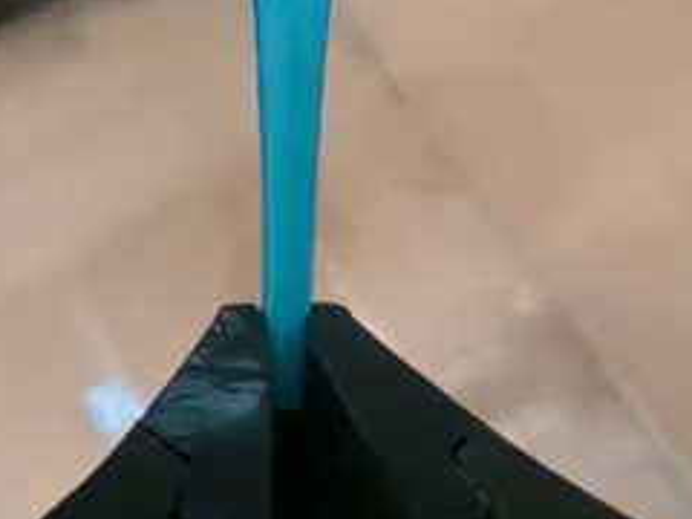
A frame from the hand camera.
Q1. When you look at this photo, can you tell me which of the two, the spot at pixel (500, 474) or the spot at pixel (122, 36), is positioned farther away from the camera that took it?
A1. The spot at pixel (122, 36).

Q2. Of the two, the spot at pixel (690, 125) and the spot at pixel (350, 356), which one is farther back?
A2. The spot at pixel (690, 125).

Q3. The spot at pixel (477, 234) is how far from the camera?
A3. 201 mm.

